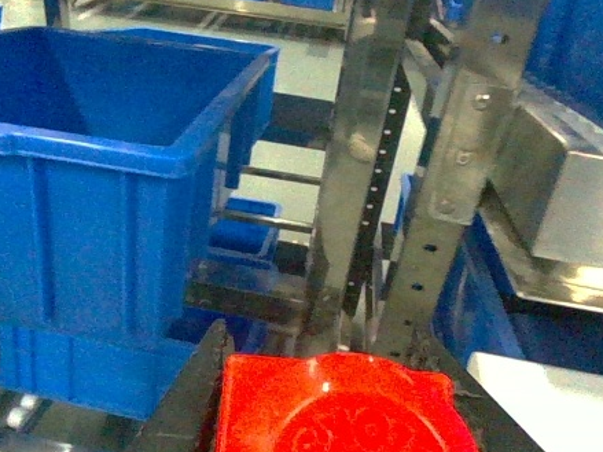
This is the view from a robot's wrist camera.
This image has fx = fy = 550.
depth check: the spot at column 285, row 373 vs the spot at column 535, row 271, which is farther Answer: spot at column 535, row 271
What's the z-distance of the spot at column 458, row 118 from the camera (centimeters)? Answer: 45.3
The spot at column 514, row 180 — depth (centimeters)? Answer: 41.1
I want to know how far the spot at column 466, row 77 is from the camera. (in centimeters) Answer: 43.5
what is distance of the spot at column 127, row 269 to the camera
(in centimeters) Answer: 37.8
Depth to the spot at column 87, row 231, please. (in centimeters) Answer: 36.6
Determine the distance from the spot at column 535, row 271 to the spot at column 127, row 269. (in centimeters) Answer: 28.6
